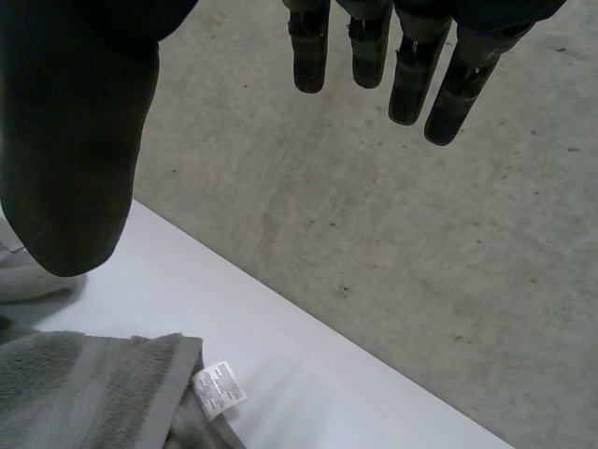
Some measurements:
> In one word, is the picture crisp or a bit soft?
Soft
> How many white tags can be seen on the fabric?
One
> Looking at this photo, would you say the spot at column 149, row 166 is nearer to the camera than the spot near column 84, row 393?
no
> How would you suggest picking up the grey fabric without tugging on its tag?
Pinch a thick fold of cloth
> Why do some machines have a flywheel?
A flywheel stores rotational energy and helps keep the machine's speed steady.
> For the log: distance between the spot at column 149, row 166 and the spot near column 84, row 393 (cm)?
58.4 cm
